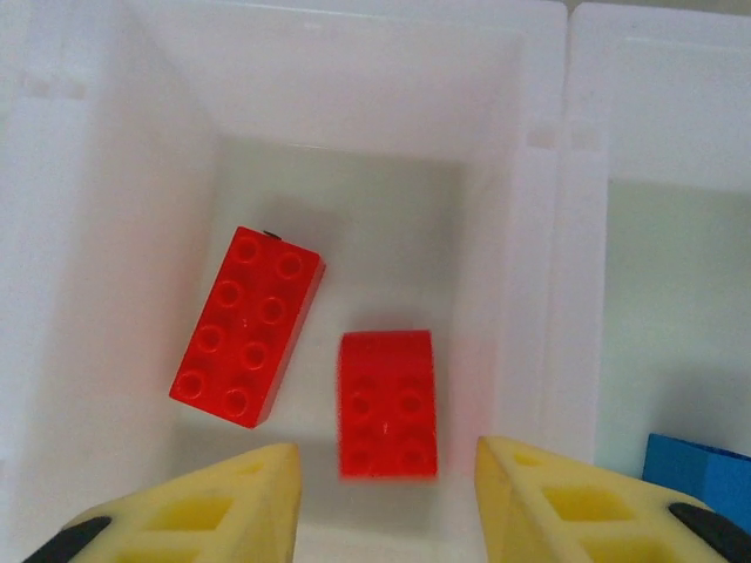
**Question:** Suppose the arm on whichever side of the frame is closer handles the long red brick at 248,324. Is that the left-side arm?
**Answer:** Yes

**Question:** If sunlight bounced off a mirror at the short red brick at 386,401 and landed on the long red brick at 248,324, which way in the frame would the reflected light travel, right or left?
**Answer:** Left

